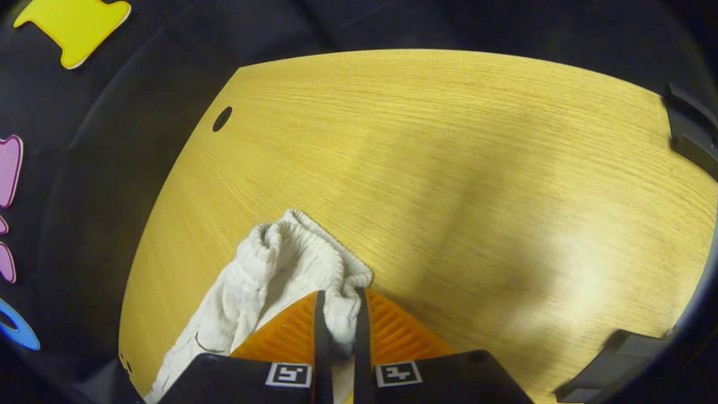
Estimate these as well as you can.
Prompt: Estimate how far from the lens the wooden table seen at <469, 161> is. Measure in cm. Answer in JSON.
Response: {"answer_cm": 14.3}

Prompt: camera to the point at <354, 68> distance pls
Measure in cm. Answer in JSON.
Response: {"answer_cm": 24.0}

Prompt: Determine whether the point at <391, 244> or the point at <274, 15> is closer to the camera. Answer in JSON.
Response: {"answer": "point at <391, 244>"}

